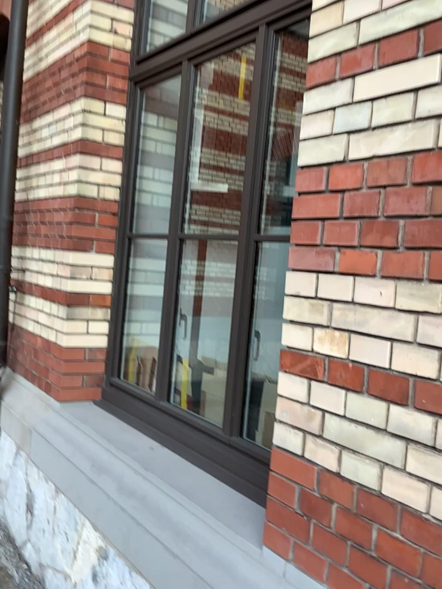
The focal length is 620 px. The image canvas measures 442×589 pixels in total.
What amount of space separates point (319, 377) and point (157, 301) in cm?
179

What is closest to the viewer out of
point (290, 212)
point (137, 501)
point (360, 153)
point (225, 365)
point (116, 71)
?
point (360, 153)

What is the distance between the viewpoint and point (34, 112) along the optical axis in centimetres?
364

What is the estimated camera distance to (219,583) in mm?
1809

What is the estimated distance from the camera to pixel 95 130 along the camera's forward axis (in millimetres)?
3210

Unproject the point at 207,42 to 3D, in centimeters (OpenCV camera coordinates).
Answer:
(-5, -105, 255)

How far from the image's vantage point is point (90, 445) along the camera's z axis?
2.69 metres

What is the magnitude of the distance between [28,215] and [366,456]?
268 centimetres

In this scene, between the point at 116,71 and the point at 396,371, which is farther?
the point at 116,71

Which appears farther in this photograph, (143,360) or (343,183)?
(143,360)

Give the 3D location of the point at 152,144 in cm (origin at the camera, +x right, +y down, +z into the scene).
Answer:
(-37, -80, 330)

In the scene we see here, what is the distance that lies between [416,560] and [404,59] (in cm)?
110

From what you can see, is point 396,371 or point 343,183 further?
point 343,183

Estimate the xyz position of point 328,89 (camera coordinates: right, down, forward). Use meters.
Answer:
(0.28, -0.54, 1.63)

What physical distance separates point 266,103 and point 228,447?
1307 millimetres

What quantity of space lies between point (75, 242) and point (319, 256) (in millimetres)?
1921

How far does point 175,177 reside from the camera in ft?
9.19

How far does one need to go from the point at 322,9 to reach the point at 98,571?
2.19 meters

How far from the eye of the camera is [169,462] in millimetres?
2490

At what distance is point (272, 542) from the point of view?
172 centimetres

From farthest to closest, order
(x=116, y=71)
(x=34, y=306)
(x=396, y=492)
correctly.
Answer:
(x=34, y=306) > (x=116, y=71) > (x=396, y=492)

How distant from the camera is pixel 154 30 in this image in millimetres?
3317

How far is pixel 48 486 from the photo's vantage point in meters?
3.03
